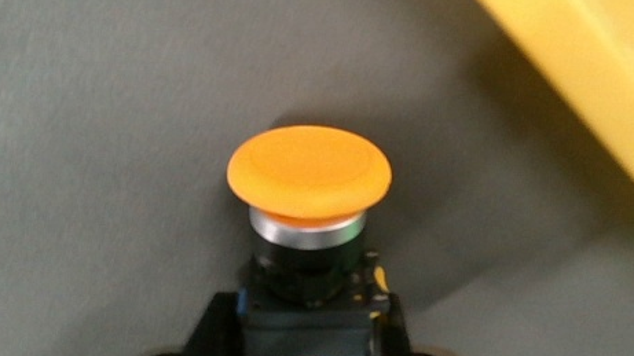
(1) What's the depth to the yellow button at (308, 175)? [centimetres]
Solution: It's about 12.4 cm away.
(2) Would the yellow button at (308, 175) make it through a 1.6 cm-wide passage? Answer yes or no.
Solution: no
